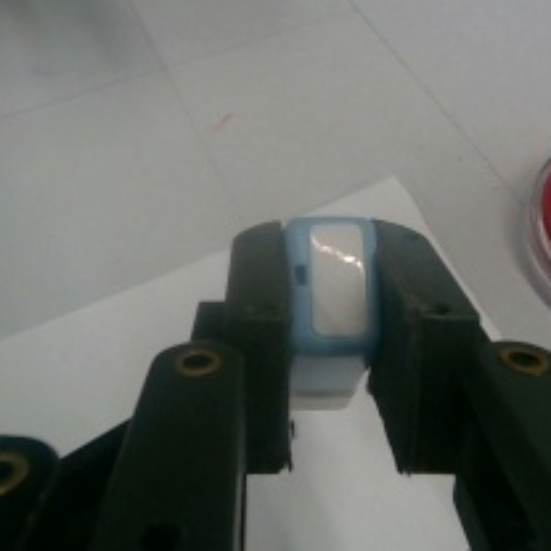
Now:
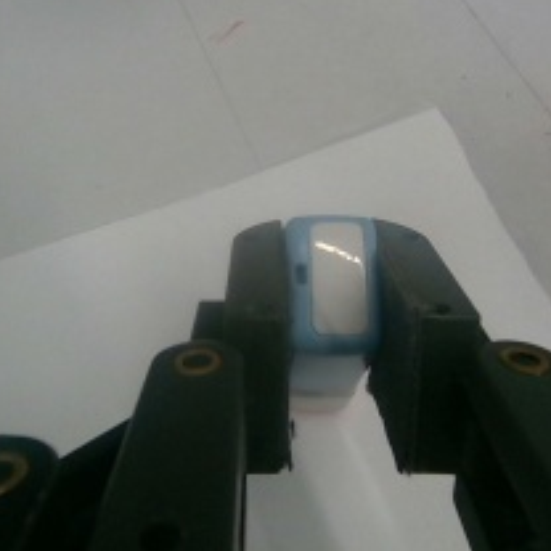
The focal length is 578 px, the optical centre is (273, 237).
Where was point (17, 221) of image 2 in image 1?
[53, 291]
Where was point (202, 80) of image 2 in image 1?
[200, 165]
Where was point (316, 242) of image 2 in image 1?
moved
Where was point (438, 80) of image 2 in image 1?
[399, 151]
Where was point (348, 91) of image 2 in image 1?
[322, 166]
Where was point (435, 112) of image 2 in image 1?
[396, 179]
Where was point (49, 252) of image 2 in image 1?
[79, 316]
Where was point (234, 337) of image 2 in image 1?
on the gripper
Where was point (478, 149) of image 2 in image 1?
[434, 207]
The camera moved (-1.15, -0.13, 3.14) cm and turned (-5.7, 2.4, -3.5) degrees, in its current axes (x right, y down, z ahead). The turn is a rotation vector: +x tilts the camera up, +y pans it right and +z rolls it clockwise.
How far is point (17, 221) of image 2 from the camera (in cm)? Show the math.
Match in image 1: (53, 291)
Lens distortion: small
Without the rotation = (53, 291) rotated by (5.7, -2.4, 3.5) degrees = (24, 219)
Parallax in x = 24 - 17 = 7 px, too small to triangulate
Depth ≈ 15.2 cm
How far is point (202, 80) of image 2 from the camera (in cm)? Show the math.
Match in image 1: (200, 165)
Lens distortion: small
Without the rotation = (200, 165) rotated by (5.7, -2.4, 3.5) degrees = (180, 100)
Parallax in x = 180 - 202 = -22 px
Pixels from centre = 180 - 273 = -93 px
Depth = (focal length · move right - pixels from centre · move ahead) / parallax = (578 · (-1.15) - (-93) · 3.14) / (-22) = (-664.7 - (-292.02)) / (-22) = -372.68 / (-22) = 16.9 cm
